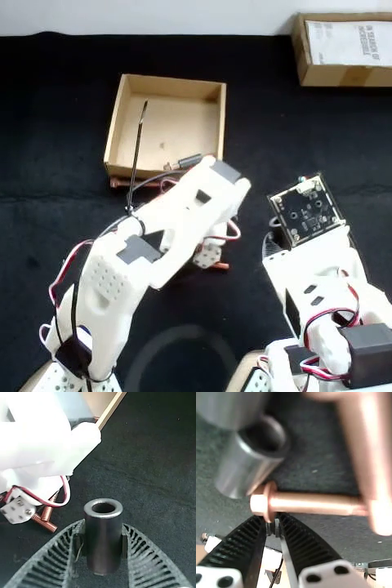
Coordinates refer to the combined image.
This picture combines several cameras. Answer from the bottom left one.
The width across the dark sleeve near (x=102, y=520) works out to 20 mm.
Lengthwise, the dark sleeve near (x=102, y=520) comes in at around 43 mm.
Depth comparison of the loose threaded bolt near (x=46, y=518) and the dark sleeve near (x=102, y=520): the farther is the loose threaded bolt.
